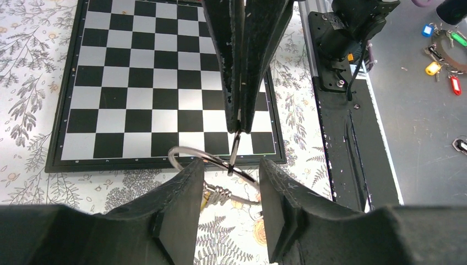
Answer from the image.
With the floral cloth near column 36, row 20 as the goal, is the required motion of the chessboard near column 140, row 107 to the left or to the right in the image?
Left
vertically in the picture, does the floral cloth near column 36, row 20 go down or up to reach the chessboard near column 140, row 107?
Down
